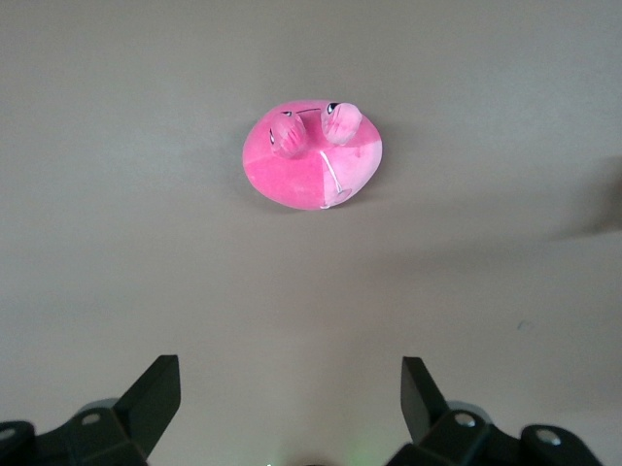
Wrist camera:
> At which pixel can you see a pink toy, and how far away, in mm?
(x=311, y=160), 458 mm
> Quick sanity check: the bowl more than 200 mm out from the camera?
The camera can't see the bowl from here.
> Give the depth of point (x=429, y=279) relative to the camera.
623 mm
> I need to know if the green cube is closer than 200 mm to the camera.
I don't see the green cube anywhere in the frame.
